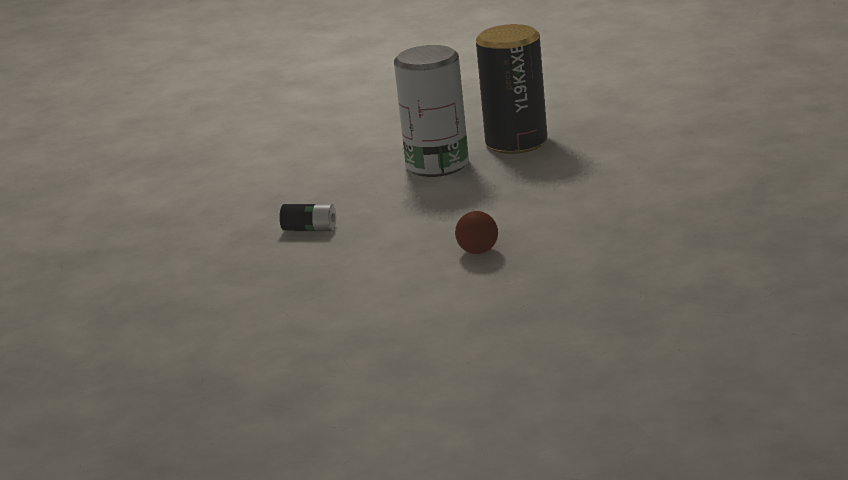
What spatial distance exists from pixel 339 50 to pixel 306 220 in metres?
0.55

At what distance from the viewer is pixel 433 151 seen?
71.10 inches

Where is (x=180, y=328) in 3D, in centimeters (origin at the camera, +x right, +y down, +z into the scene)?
(-21.4, 7.8, 156.9)

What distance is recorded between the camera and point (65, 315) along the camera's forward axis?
1.62 metres

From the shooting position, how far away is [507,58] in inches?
71.21

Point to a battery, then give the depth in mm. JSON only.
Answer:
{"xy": [307, 217], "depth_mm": 1715}

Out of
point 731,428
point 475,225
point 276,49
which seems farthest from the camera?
point 276,49

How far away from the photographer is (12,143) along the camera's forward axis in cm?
203.7

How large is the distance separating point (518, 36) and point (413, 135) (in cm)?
14.8

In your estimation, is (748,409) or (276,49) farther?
(276,49)

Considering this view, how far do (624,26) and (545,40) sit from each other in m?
0.10

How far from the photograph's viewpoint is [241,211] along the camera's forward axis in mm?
1792

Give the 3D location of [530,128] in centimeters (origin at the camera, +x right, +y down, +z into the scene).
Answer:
(11.0, -11.5, 184.4)

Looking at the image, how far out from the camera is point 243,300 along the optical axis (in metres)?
1.61

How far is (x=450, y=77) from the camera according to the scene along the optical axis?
1.78 meters

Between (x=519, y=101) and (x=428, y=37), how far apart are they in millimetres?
428

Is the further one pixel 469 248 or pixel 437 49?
pixel 437 49

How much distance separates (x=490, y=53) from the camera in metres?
1.81
